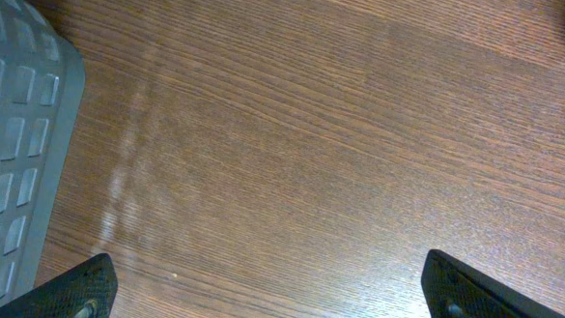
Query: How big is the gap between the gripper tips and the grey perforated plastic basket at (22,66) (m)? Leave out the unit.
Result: 0.191
